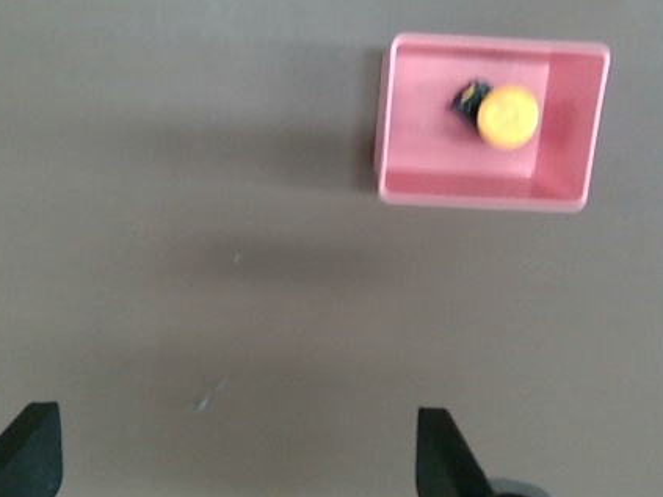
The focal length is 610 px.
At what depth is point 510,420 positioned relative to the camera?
559 millimetres

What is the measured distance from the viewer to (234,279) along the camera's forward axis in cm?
49.6

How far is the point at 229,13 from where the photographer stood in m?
0.43

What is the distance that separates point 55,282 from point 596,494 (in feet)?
1.70

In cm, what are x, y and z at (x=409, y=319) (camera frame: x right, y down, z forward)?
(6.5, 5.8, 52.1)

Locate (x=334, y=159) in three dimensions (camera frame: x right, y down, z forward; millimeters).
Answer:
(2, -70, 473)

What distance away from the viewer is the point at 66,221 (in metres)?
0.47

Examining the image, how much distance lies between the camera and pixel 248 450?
0.55 m

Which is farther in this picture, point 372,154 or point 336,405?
point 336,405

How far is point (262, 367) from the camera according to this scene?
0.52 m

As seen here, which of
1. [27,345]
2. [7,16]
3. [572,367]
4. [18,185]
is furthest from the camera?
[572,367]

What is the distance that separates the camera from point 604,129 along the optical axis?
1.599 feet

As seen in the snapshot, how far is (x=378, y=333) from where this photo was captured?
52.2 centimetres

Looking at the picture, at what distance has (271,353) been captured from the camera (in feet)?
1.70

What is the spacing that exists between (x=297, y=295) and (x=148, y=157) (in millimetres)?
164

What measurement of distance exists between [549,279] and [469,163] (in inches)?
4.83

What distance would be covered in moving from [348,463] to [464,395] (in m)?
0.12

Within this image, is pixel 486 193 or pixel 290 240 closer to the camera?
pixel 486 193

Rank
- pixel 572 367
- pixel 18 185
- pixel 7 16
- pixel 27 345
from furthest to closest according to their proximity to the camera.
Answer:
pixel 572 367
pixel 27 345
pixel 18 185
pixel 7 16

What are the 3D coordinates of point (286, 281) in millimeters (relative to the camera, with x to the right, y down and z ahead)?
(-38, 26, 500)

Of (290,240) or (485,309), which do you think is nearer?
(290,240)

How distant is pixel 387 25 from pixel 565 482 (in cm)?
43.6

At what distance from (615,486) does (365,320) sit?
0.29 metres
